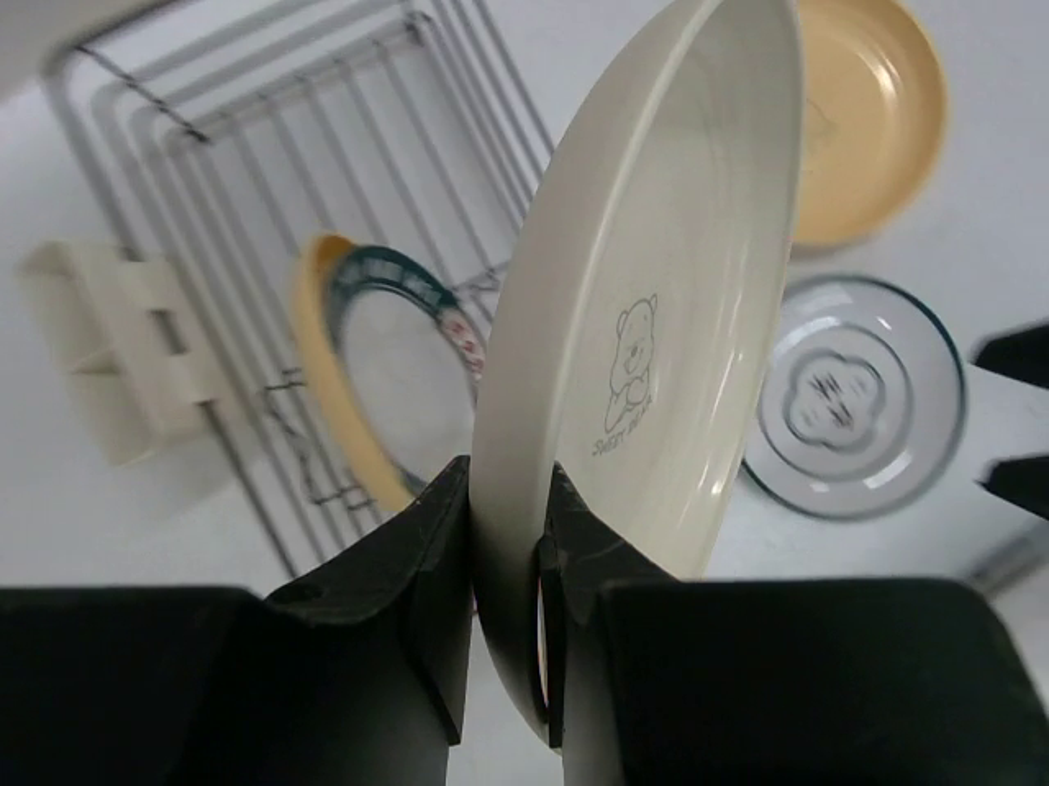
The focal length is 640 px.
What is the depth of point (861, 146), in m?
0.474
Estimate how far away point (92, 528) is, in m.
0.481
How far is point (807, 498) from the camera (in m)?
0.479
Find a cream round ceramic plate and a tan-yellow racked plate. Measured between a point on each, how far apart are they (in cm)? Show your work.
Cream round ceramic plate: pixel (861, 408), depth: about 48.1 cm
Tan-yellow racked plate: pixel (876, 89), depth: about 47.3 cm
Difference in the image plane: about 23.8 cm
Depth difference = 48.1 - 47.3 = 0.8 cm
Straight-line distance = sqrt(difference in the image plane^2 + depth difference^2) = sqrt(23.8^2 + 0.8^2) = 23.8 cm
